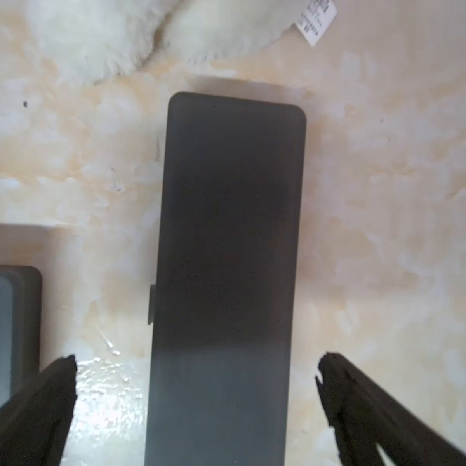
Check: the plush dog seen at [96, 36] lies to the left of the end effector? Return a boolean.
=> True
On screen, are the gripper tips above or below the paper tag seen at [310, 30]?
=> Below.
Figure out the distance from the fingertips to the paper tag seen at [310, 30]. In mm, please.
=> 182 millimeters.
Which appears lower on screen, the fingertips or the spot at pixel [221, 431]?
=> The spot at pixel [221, 431].
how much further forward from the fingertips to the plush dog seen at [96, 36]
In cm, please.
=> 7.7 centimeters.
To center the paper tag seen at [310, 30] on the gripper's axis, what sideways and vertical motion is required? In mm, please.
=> Right by 66 millimeters; up by 117 millimeters.
